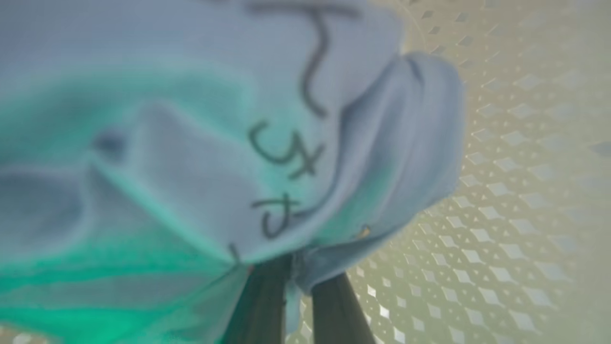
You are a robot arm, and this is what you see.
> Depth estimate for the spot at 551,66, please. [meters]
~0.251 meters
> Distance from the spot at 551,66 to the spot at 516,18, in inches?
~3.0 inches
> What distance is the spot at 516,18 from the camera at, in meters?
~0.229 meters
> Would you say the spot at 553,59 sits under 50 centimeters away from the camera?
yes
